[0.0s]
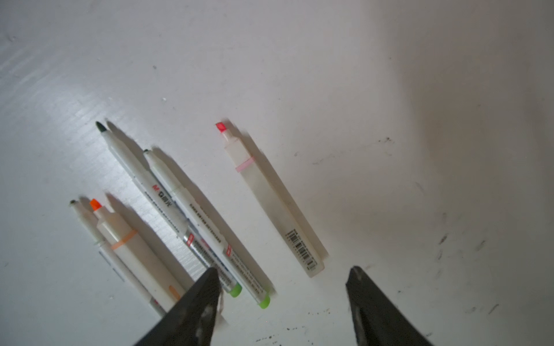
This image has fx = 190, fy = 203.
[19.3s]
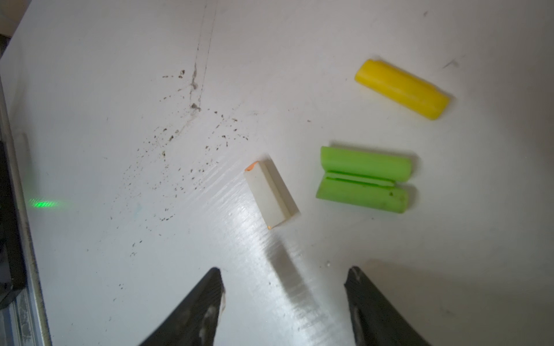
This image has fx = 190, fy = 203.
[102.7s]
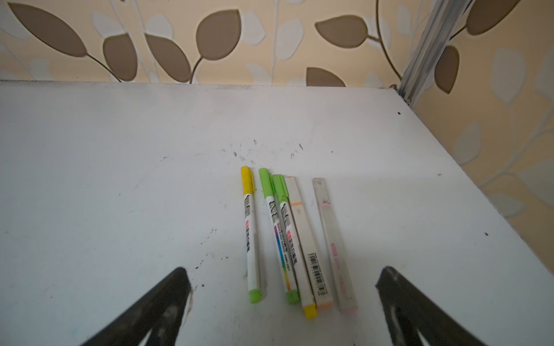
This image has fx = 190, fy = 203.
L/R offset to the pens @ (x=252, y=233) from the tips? left 3.0 centimeters
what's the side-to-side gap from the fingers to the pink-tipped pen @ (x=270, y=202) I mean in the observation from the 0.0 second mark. left 0.8 centimeters
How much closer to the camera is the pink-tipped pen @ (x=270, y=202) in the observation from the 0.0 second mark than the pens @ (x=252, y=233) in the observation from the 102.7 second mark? 5.9 centimeters
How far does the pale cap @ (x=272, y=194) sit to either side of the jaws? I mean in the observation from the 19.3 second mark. left 0.6 centimeters
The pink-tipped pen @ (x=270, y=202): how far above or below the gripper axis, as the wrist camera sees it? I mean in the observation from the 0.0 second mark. up 0.8 centimeters
